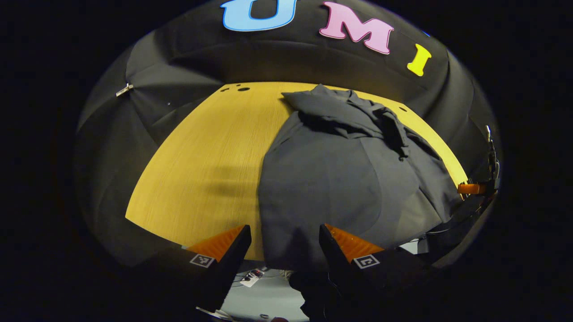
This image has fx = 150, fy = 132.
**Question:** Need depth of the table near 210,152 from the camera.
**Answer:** About 258 millimetres

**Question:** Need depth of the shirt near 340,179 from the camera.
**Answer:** About 222 millimetres

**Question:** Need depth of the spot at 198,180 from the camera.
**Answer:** About 209 millimetres

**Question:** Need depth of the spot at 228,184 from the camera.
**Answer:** About 209 millimetres

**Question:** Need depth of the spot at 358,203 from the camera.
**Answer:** About 190 millimetres

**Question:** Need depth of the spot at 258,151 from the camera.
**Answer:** About 265 millimetres

